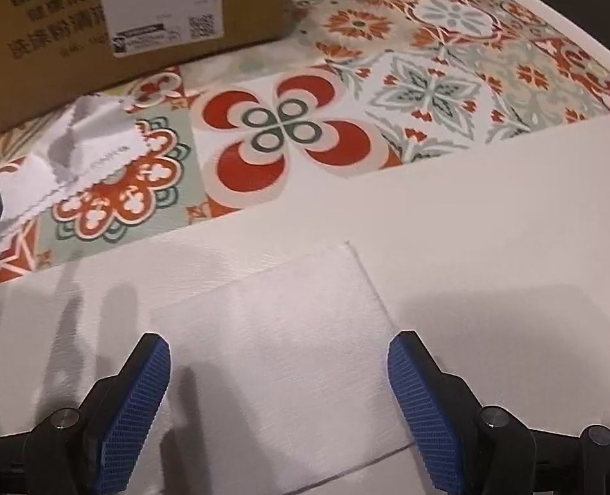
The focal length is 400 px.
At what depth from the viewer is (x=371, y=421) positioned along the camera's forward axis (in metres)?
0.117

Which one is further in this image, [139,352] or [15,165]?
[15,165]

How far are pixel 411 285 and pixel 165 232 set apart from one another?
0.337ft

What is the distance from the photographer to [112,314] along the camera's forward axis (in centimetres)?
14.1

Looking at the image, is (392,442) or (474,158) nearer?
(392,442)

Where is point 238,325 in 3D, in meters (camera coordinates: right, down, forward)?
(-0.024, 0.028, 0.138)

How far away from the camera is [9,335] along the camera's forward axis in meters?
0.135

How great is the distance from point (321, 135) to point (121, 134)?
111 mm

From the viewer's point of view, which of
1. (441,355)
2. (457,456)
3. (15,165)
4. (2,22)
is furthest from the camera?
(15,165)

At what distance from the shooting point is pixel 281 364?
130 millimetres

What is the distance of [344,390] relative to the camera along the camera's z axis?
0.124 meters

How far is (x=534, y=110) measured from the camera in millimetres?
201

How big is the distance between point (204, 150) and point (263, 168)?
3.4 centimetres

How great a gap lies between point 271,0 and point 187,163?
0.128 metres

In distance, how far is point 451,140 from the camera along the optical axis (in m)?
0.187

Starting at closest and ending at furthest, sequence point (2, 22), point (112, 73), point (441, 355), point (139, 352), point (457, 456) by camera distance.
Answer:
point (457, 456) < point (139, 352) < point (441, 355) < point (2, 22) < point (112, 73)

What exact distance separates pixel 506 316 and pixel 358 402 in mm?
65

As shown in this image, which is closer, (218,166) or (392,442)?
(392,442)

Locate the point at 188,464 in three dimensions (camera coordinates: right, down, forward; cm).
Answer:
(-3.6, 7.1, 11.0)

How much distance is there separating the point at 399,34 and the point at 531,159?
13.7 centimetres

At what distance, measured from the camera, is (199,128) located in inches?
7.80

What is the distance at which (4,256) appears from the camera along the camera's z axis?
15.8 cm

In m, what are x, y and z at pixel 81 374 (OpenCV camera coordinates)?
(-0.084, 0.049, 0.128)
